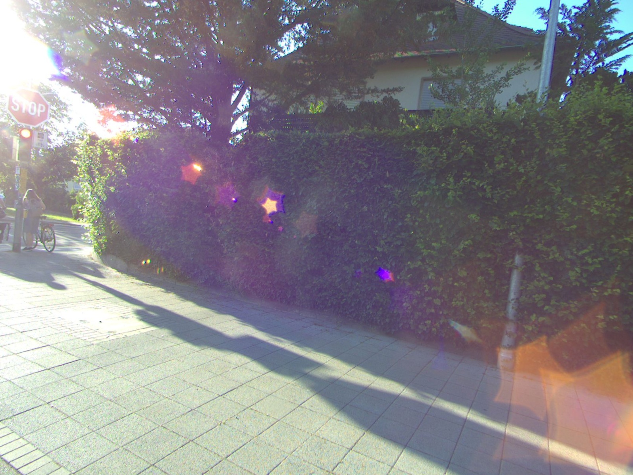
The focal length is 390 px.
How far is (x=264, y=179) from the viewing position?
21.0 ft

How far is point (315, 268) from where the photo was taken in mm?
6211

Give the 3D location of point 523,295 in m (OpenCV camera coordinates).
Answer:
(2.49, 0.67, 4.75)

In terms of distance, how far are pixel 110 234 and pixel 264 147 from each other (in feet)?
15.2

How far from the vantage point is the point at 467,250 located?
5126 mm

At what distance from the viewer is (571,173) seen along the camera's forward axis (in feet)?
14.6

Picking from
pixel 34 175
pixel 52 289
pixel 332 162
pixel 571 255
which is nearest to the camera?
pixel 571 255

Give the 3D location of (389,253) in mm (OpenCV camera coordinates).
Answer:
(1038, 215, 5559)

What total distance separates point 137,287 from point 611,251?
7.15 m

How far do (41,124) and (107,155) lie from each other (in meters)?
2.99

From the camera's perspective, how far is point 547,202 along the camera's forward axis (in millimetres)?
4622

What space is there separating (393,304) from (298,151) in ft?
8.87

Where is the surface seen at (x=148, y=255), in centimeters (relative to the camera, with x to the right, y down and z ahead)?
(-350, 37, 806)

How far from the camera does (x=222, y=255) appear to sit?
760cm

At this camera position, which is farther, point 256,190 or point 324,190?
point 256,190

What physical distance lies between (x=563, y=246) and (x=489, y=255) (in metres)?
0.78

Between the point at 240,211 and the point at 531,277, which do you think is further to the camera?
the point at 240,211

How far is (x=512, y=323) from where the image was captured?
476 centimetres

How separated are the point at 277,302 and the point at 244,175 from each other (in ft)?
7.05

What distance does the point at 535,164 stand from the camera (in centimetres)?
465

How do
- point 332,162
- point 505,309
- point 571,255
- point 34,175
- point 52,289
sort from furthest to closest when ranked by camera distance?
point 34,175
point 52,289
point 332,162
point 505,309
point 571,255

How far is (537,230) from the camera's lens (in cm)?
470

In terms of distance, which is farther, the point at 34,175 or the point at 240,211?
the point at 34,175
